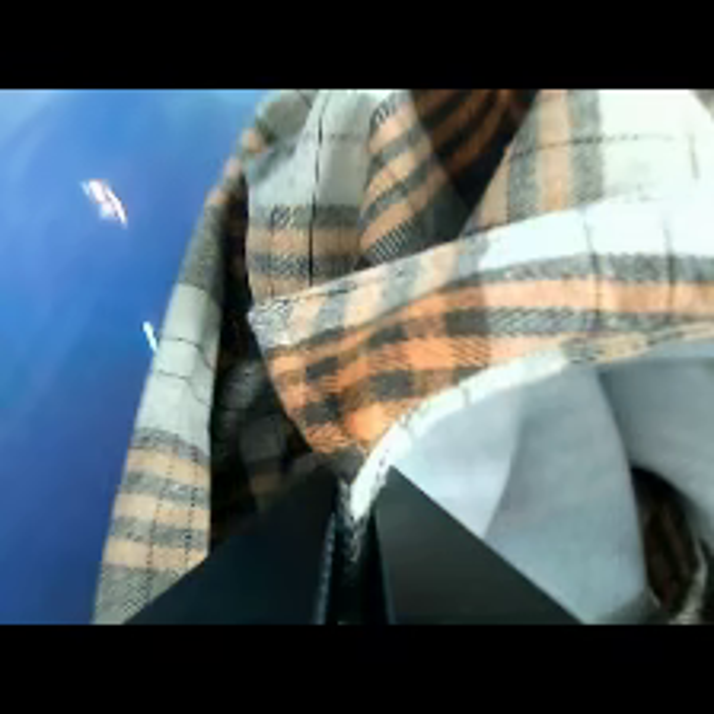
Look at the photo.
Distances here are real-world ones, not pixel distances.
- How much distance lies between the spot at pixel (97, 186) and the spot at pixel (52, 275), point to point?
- 33 mm
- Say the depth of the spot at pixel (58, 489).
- 240 mm
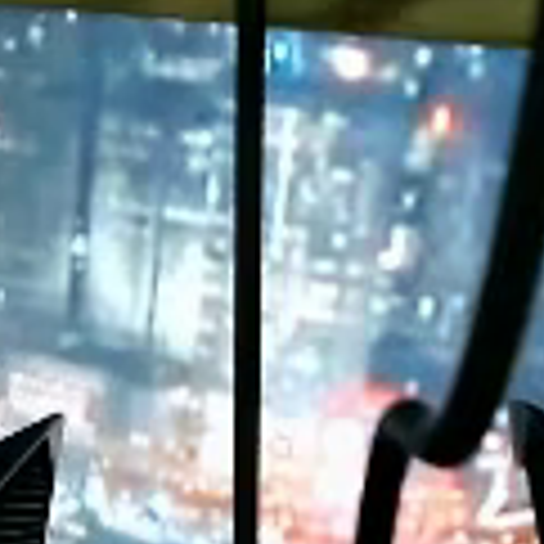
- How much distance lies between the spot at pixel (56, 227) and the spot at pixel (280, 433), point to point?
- 51 mm
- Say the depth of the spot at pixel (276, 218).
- 162 mm
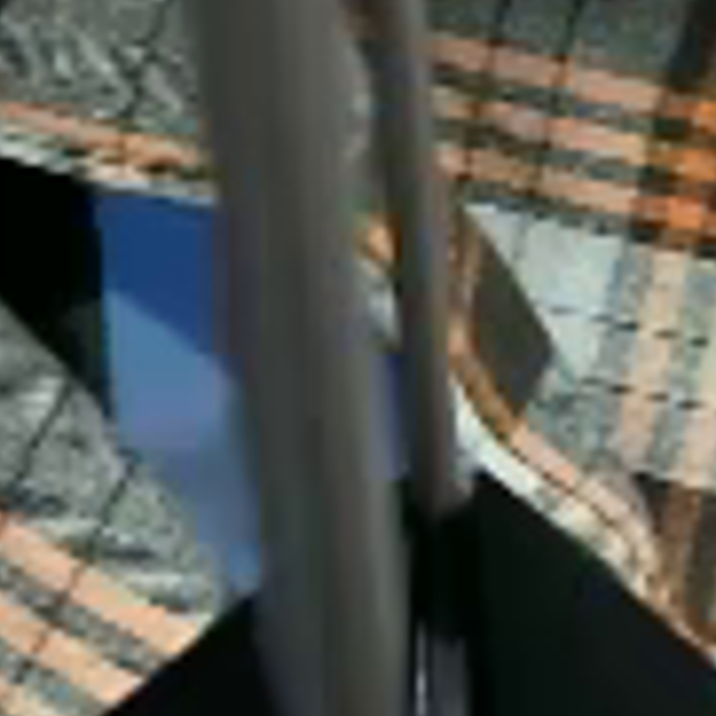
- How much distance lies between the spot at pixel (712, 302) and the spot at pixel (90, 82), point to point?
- 142 mm
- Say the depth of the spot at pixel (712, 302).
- 353 mm
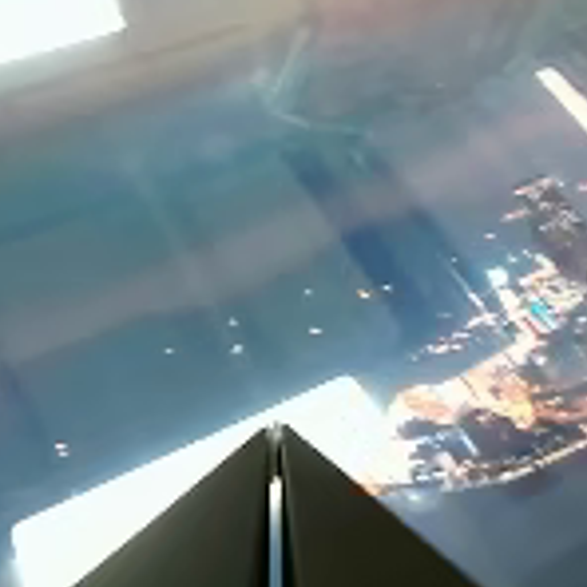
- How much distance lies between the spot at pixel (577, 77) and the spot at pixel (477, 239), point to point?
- 218 mm
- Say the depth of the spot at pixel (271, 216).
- 702 mm
